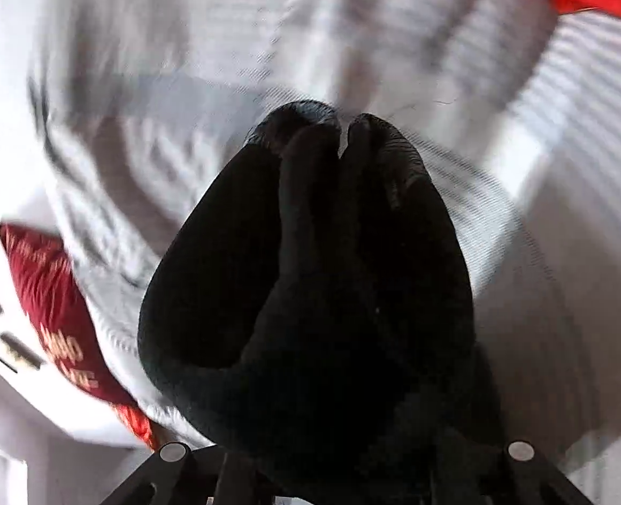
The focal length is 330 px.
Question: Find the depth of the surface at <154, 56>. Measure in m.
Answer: It's 0.242 metres away.

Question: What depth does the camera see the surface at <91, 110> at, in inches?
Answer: Maybe 11.0 inches.

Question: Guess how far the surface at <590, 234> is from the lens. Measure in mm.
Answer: I'd estimate 130 millimetres.

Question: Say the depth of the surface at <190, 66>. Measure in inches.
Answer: Looks like 9.5 inches.

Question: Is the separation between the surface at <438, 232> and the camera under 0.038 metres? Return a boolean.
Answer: false

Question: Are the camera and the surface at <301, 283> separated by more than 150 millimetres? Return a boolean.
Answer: false

